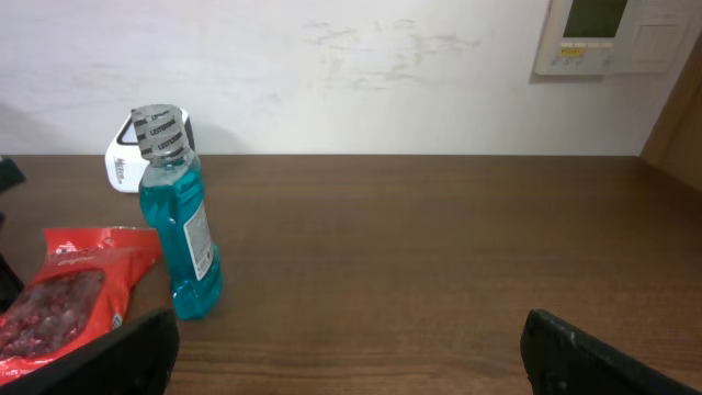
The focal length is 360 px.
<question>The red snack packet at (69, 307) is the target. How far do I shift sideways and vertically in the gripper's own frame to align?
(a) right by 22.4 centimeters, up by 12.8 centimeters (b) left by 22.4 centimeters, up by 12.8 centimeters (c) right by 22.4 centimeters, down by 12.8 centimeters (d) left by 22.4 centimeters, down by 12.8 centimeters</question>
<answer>d</answer>
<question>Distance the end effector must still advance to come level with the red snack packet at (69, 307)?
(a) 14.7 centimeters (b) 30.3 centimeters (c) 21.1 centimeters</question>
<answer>a</answer>
